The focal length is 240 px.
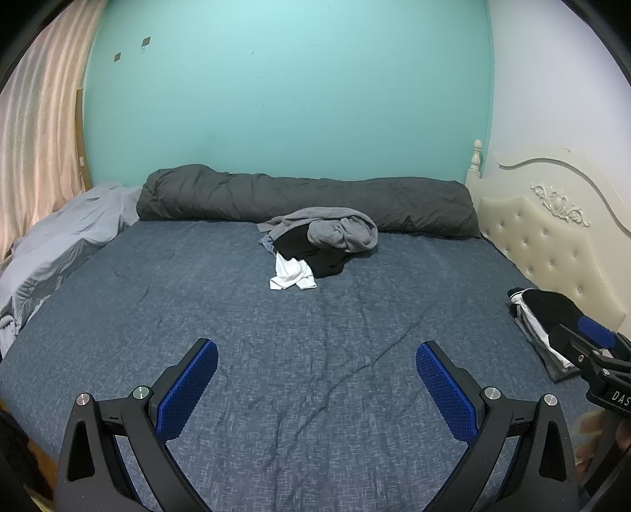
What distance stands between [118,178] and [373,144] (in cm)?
172.5

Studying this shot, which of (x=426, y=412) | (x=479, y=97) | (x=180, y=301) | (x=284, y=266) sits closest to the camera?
(x=426, y=412)

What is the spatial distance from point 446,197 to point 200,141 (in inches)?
55.05

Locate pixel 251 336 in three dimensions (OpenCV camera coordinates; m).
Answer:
(-0.156, 0.165, 0.549)

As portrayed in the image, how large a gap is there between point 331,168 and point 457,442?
52.60 inches

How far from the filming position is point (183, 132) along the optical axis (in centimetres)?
112.5

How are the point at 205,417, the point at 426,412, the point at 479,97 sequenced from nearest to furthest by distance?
1. the point at 205,417
2. the point at 426,412
3. the point at 479,97

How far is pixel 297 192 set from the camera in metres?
1.09

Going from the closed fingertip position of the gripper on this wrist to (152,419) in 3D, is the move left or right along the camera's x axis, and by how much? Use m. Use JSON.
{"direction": "left", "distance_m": 0.053}

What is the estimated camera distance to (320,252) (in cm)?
87.0

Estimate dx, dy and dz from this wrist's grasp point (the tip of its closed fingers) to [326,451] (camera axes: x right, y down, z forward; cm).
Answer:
(1.7, 28.7, 20.8)

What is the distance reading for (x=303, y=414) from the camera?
404mm

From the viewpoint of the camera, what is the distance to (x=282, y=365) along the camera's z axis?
1.624 feet

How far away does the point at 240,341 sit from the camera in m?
0.53

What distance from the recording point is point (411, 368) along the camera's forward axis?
507mm

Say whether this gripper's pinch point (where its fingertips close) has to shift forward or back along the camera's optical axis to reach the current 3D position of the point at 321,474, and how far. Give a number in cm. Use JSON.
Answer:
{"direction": "forward", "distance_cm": 16.5}

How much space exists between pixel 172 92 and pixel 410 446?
72.60 inches

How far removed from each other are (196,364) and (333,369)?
0.46 meters

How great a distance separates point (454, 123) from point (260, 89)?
115.0cm

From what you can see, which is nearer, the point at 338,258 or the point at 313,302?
the point at 313,302

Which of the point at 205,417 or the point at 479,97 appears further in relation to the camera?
the point at 479,97

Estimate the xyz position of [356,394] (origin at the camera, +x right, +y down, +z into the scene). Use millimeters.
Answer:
(83, 263, 452)

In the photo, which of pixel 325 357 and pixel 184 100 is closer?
pixel 325 357

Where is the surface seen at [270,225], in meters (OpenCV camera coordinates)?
(-0.206, -0.188, 1.059)

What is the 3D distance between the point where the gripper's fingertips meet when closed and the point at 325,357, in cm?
43.1

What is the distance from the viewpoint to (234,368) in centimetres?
46.7

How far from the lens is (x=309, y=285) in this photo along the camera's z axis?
0.74 metres
